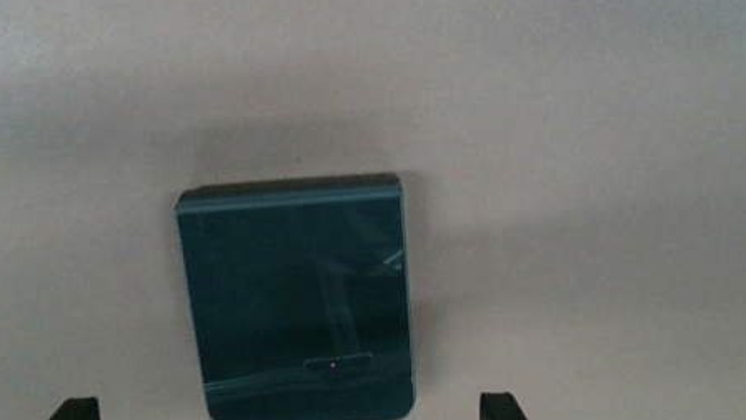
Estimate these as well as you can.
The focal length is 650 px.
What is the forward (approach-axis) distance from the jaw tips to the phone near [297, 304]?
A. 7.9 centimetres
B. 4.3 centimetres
B. 4.3 centimetres

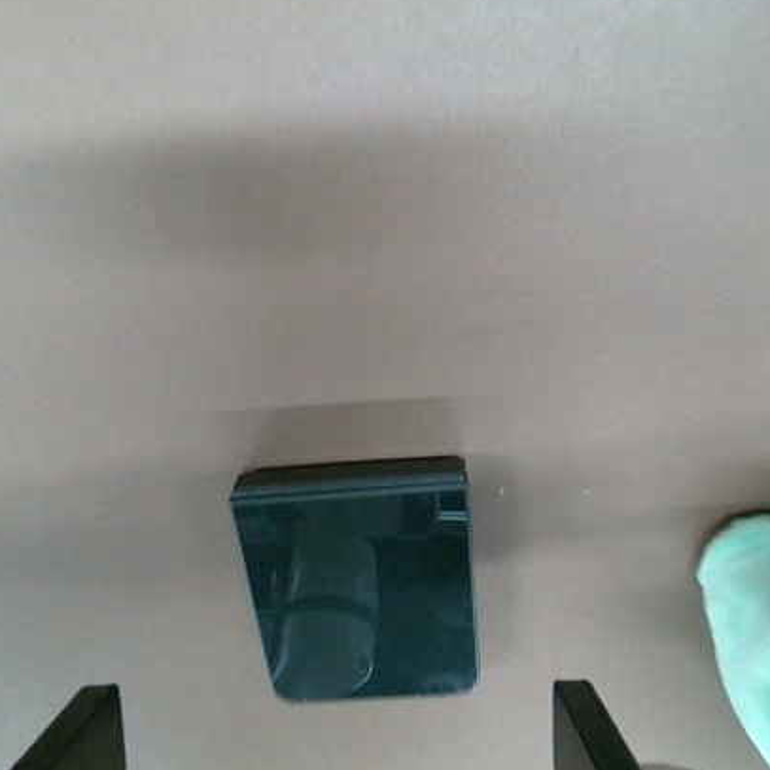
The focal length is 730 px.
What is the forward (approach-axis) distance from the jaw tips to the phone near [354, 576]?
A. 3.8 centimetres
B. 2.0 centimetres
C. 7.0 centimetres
C. 7.0 centimetres

